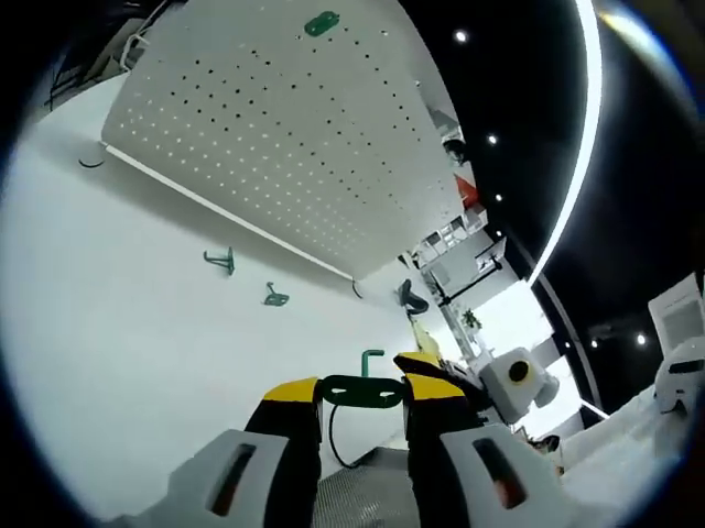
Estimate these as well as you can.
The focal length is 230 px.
Estimate how far from the lens the green hook at (x=364, y=388) is. Report lengths in cm. Digits only. -> 10.8
The white pegboard at (x=286, y=132) further away than the surface at (x=512, y=244)? (yes/no) -> No.
Is the surface at (x=413, y=116) farther from the camera than the surface at (x=205, y=121)? (yes/no) -> Yes.
Distance of the surface at (x=444, y=347) from the lens? Report lengths in cm. Digits only. -> 125.5
The white pegboard at (x=286, y=132) from the green hook at (x=364, y=388), distance? Report lengths in cm. Digits only. -> 32.4
